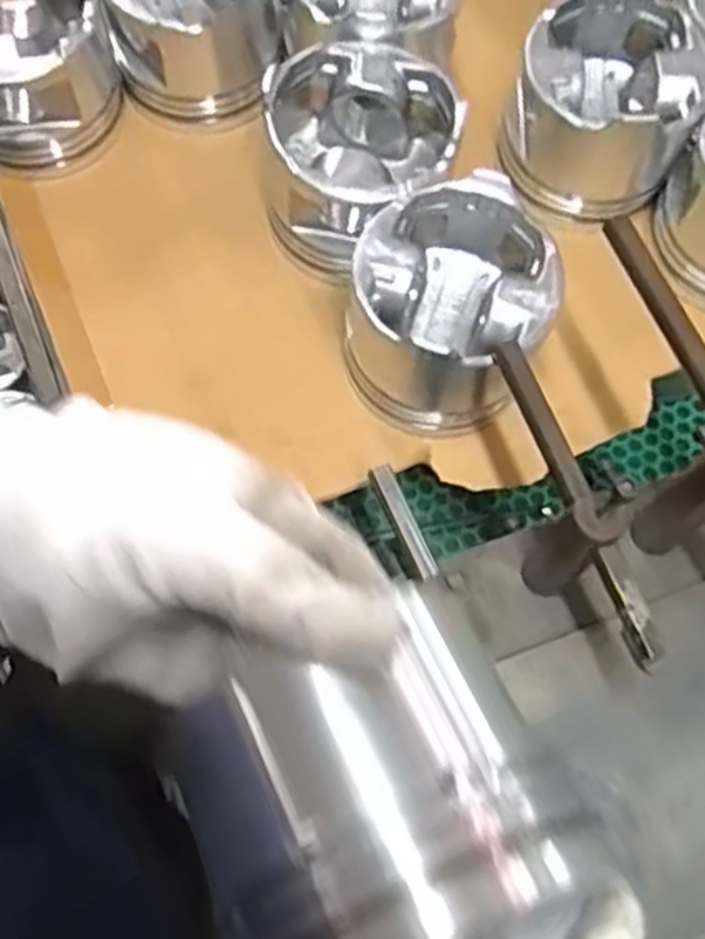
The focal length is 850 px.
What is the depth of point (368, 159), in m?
0.430
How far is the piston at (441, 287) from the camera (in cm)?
43.8
